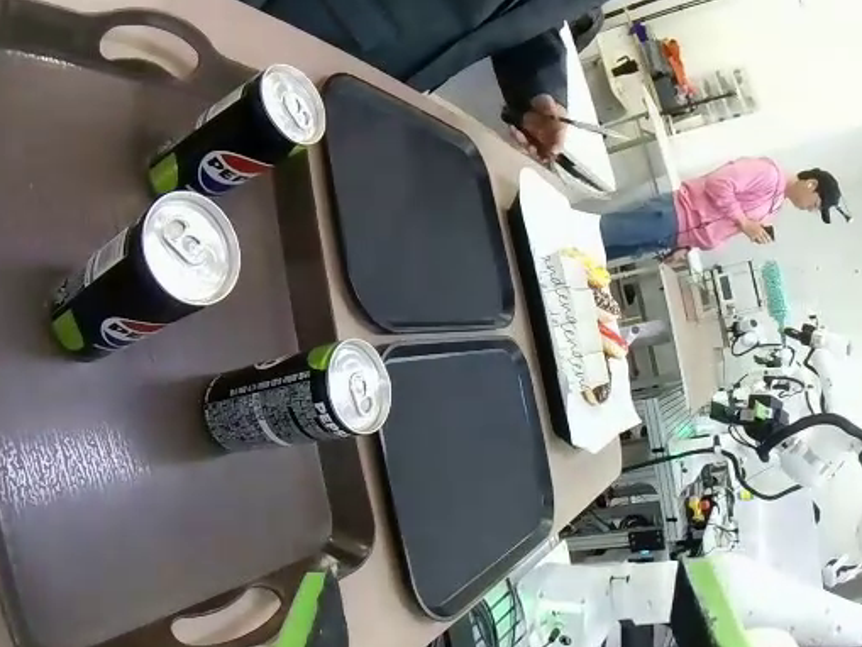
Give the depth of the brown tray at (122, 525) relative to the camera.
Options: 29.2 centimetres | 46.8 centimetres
29.2 centimetres
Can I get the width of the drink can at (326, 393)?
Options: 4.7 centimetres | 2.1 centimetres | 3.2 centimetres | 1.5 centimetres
4.7 centimetres
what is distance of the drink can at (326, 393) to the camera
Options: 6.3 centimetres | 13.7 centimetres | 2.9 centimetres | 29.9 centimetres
29.9 centimetres
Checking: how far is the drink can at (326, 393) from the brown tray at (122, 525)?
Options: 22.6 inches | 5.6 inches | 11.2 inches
5.6 inches
